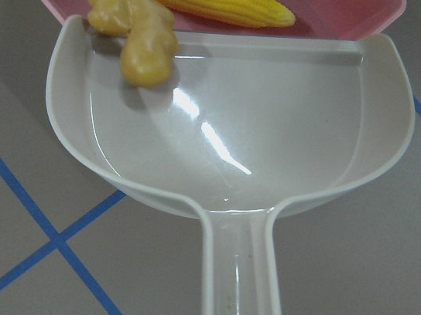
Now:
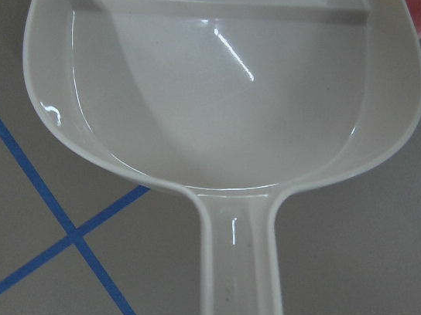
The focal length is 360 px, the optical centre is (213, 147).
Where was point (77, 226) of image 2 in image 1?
[59, 231]
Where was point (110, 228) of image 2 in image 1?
[92, 232]
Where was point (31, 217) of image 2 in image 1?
[13, 224]
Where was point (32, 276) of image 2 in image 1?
[17, 283]
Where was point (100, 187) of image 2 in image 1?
[81, 192]
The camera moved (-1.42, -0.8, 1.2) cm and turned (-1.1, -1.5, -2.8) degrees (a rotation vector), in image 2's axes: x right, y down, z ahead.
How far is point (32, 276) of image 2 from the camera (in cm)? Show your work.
Same point in image 1: (17, 283)
Lens distortion: small
Without the rotation = (17, 283) rotated by (1.1, 1.5, 2.8) degrees = (24, 264)
Shift in y = 264 − 276 = -12 px
Pixels from centre = 264 − 147 = 117 px
Depth = (focal length × move down − pixels from centre × move ahead) ÷ shift = (360 × (-0.8) − 117 × 1.2) ÷ (-12) = (-288 − 140.4) ÷ (-12) = -428.4 ÷ (-12) = 35.7 cm
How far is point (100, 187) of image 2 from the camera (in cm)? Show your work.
Same point in image 1: (81, 192)
Lens distortion: small
Without the rotation = (81, 192) rotated by (1.1, 1.5, 2.8) degrees = (90, 178)
Shift in x = 90 − 100 = -10 px
Pixels from centre = 90 − 213 = -123 px
Depth = (focal length × move right − pixels from centre × move ahead) ÷ shift = (360 × (-1.42) − (-123) × 1.2) ÷ (-10) = (-511.2 − (-147.6)) ÷ (-10) = -363.6 ÷ (-10) = 36.4 cm
